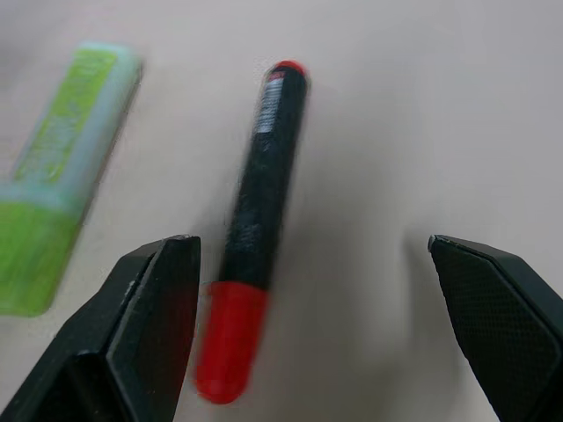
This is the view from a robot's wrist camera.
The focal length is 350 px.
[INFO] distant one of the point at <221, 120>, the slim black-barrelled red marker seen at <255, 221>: the point at <221, 120>
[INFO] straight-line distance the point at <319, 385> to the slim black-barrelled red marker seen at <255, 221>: 4.8 cm
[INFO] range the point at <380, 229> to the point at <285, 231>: 3.1 cm
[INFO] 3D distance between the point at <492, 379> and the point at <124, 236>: 10.4 cm
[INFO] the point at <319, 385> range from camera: 9.2 cm
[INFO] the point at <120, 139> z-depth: 12.3 cm
